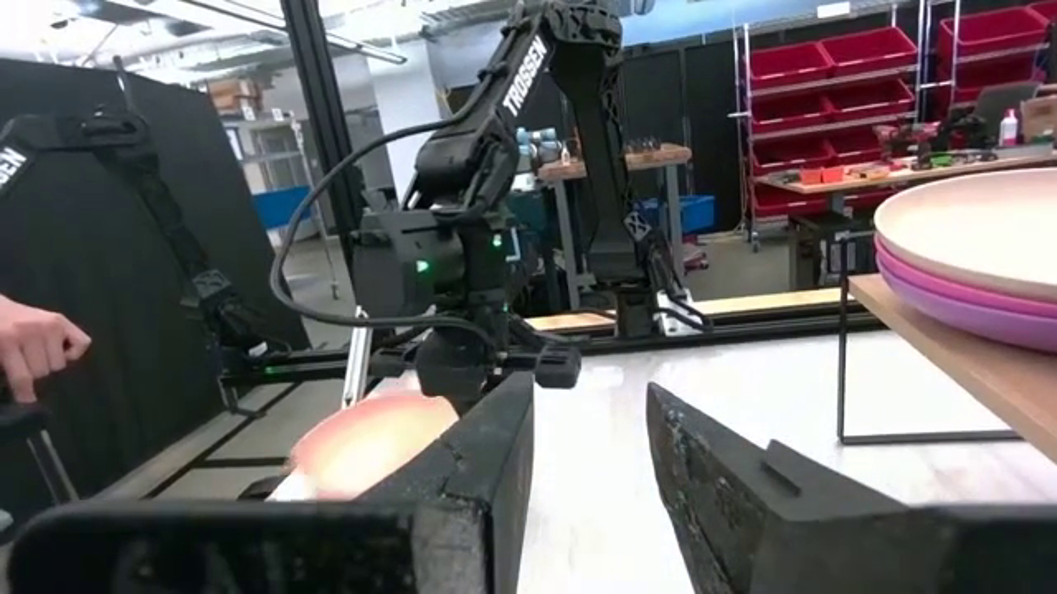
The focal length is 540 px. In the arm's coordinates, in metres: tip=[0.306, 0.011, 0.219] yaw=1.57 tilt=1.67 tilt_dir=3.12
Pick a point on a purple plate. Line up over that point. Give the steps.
Purple plate: pixel (1014, 329)
Spot straight below the gripper: below the picture
Gap right in the picture: about 0.213 m
Gap up in the picture: about 0.139 m
Picture right, in the arm's axes = (cos(yaw), sin(yaw)) = (cos(1.57), sin(1.57)) = (0.001, 1.000)
Picture up, in the arm's axes = (-sin(yaw), cos(yaw)) = (-1.000, 0.001)
Move = gap right * picture right + gap up * picture up = 0.213 * (0.001, 1.000) + 0.139 * (-1.000, 0.001) = (-0.139, 0.213) m
Goal = tip + move = (0.306, 0.011) + (-0.139, 0.213) = (0.167, 0.224) m
Length of the move = sqrt((-0.139)^2 + 0.213^2) = 0.254 m
Already lined up (within 0.02 m)? 0.254 >= 0.02, so no
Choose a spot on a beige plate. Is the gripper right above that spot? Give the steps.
Beige plate: pixel (966, 225)
Spot straight below the gripper: below the picture
Gap right in the picture: about 0.260 m
Gap up in the picture: about 0.230 m
Picture right, in the arm's axes = (cos(yaw), sin(yaw)) = (cos(1.57), sin(1.57)) = (0.001, 1.000)
Picture up, in the arm's axes = (-sin(yaw), cos(yaw)) = (-1.000, 0.001)
Move = gap right * picture right + gap up * picture up = 0.260 * (0.001, 1.000) + 0.230 * (-1.000, 0.001) = (-0.230, 0.260) m
Goal = tip + move = (0.306, 0.011) + (-0.230, 0.260) = (0.076, 0.271) m
Length of the move = sqrt((-0.230)^2 + 0.260^2) = 0.347 m
Lined up (within 0.02 m)? 0.347 >= 0.02, so no
